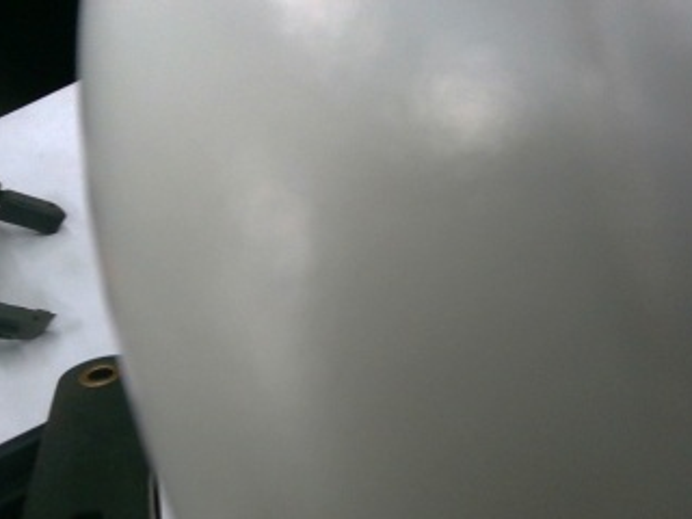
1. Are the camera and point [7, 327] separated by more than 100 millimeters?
yes
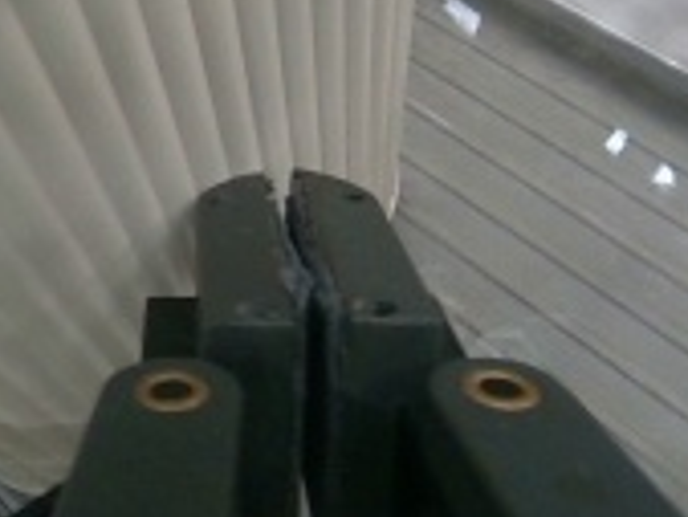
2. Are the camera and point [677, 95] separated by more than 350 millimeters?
no
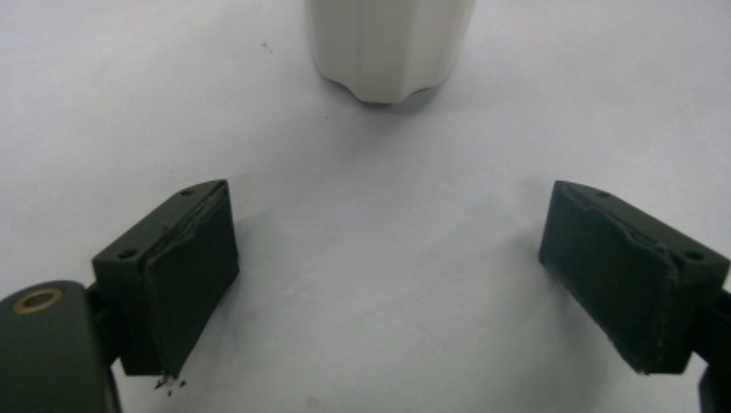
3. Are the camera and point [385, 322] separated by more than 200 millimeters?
no
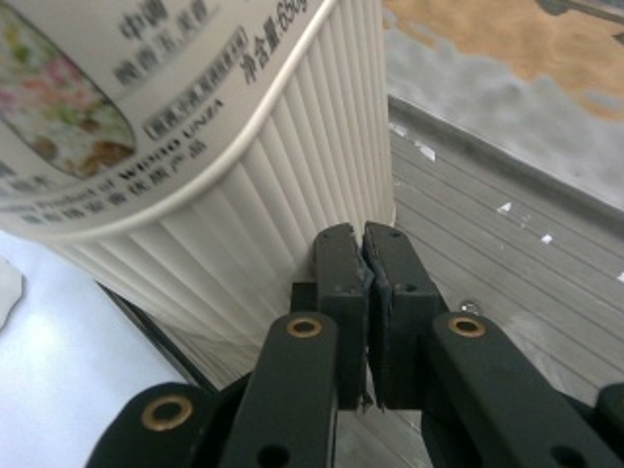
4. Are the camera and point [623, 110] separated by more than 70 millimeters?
yes
